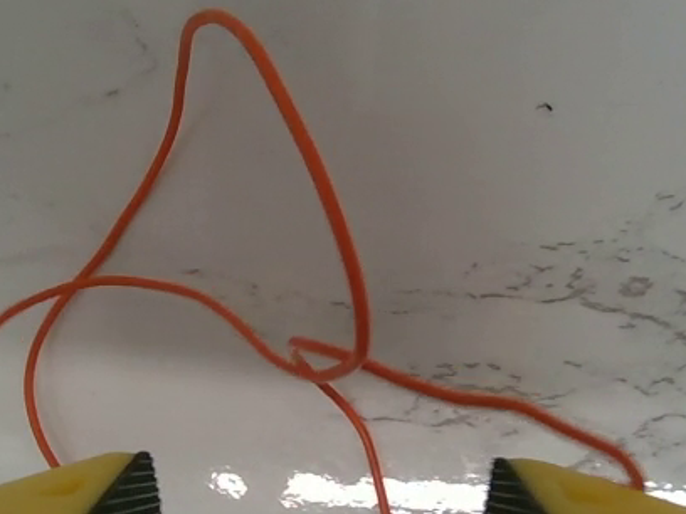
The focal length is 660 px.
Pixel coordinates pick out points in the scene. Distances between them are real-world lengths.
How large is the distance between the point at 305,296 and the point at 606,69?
0.227ft

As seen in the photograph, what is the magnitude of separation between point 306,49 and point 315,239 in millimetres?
35

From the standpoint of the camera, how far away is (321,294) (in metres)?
0.13

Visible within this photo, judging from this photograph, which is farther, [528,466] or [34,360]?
[34,360]

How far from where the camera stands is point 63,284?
133mm

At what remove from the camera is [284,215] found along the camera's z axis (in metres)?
0.13

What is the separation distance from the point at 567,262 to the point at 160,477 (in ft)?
0.31

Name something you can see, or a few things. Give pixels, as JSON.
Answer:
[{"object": "red-orange cable", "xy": [286, 340]}]

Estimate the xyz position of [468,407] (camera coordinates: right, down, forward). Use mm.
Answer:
(25, 30, 131)

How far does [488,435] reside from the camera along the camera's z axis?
13.1cm

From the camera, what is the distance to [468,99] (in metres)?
0.12

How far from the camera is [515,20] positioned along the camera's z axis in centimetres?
12.1

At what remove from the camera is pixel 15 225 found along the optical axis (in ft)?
0.43

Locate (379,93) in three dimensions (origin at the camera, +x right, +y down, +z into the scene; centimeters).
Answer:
(0.7, -3.0, 12.4)

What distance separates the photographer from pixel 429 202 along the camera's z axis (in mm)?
126

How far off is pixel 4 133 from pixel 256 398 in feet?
0.24
